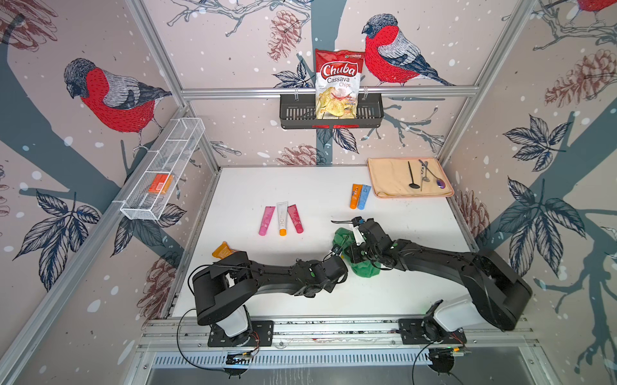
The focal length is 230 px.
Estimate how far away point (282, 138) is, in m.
1.161
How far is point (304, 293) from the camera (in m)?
0.617
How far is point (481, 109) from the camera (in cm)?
98.6
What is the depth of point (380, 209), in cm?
105.8
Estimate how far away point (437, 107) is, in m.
1.054
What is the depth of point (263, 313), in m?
0.799
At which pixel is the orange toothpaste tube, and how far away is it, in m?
(356, 193), 1.099 m
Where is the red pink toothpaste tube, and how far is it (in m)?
(292, 209), 1.051 m
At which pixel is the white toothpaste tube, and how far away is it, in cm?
(282, 207), 105.7 cm
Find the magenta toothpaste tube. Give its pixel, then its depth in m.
(269, 210), 1.055 m
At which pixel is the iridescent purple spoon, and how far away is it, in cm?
(441, 184), 114.6 cm
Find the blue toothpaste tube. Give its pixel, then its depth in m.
(366, 189), 1.117 m
